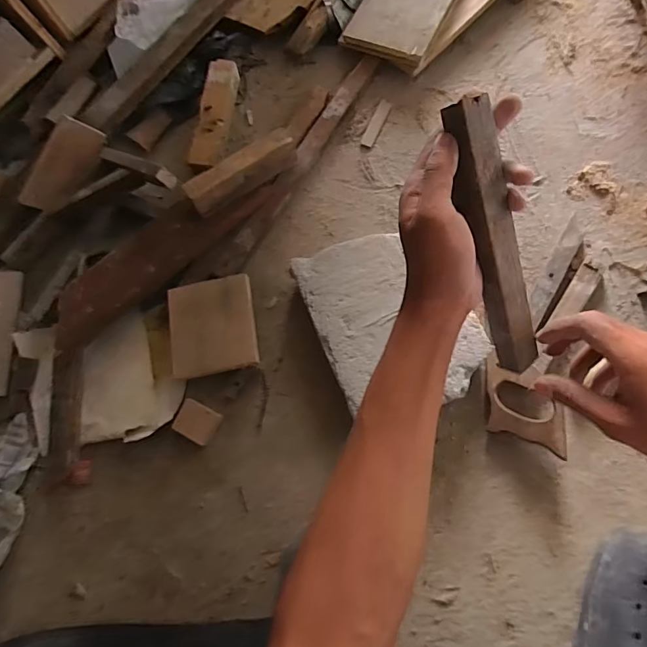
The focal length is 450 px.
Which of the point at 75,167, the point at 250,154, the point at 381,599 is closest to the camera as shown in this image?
the point at 381,599

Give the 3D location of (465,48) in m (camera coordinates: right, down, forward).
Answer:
(0.247, -0.481, 0.721)

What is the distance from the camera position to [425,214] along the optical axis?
27.4 cm

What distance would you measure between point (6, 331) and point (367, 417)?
615 millimetres

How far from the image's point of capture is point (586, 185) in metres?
0.644

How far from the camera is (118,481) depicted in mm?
642

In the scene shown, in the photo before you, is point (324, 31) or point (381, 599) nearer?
point (381, 599)

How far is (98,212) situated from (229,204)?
0.194 meters

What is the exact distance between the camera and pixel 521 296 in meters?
0.331

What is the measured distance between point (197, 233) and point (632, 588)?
2.289ft

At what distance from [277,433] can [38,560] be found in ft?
1.058

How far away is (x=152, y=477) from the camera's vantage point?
63.7 centimetres

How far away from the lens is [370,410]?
1.002 feet

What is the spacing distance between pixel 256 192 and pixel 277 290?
0.155m

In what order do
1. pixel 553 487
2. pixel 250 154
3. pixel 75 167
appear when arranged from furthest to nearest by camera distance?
pixel 75 167 → pixel 250 154 → pixel 553 487

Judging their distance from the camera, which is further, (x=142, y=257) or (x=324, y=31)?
(x=324, y=31)

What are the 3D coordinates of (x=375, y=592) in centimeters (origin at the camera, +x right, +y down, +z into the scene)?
(3.4, 16.3, 29.4)

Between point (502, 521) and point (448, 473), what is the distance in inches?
3.45

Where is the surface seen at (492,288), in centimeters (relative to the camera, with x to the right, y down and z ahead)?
(12.6, -2.6, 32.2)

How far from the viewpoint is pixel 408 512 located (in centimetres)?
29.9

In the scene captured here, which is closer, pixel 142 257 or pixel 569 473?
pixel 569 473

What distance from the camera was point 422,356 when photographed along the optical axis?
30.1cm

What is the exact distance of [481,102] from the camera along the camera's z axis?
0.880ft
